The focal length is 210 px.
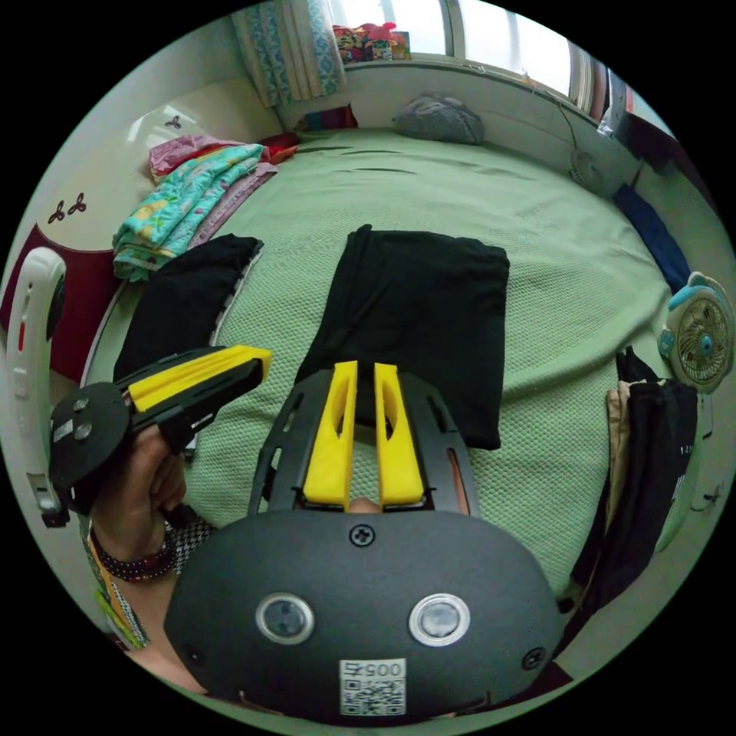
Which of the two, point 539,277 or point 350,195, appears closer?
point 539,277

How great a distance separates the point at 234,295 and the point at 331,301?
0.204 meters

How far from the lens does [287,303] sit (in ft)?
1.046

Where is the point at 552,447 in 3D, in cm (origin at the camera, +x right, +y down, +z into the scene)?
(24.9, 9.9, 22.0)

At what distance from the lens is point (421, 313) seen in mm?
282

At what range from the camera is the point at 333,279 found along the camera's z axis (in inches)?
12.44

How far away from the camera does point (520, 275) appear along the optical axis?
30.1 cm

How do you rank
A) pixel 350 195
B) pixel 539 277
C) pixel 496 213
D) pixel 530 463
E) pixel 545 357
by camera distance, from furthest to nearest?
pixel 350 195 → pixel 496 213 → pixel 539 277 → pixel 545 357 → pixel 530 463

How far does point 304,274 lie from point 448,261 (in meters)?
0.240

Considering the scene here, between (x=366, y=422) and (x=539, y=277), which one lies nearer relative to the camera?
(x=366, y=422)

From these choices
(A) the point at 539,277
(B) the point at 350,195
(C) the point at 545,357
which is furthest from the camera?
(B) the point at 350,195

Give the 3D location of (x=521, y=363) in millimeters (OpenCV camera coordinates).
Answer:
(216, -16, 261)

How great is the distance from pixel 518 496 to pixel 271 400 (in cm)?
36.0

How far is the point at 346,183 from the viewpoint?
1.514 feet

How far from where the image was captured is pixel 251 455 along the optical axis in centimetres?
26.6

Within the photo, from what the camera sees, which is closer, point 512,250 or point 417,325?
point 417,325

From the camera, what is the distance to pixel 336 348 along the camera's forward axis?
0.907 feet

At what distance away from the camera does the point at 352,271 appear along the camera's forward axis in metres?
0.305

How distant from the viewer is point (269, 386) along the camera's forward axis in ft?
0.920

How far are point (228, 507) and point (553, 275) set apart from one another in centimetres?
69.9

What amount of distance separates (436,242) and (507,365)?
22.6 cm

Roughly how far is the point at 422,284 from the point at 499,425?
8.80 inches

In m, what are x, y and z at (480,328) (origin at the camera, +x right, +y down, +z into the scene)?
(0.151, -0.063, 0.268)
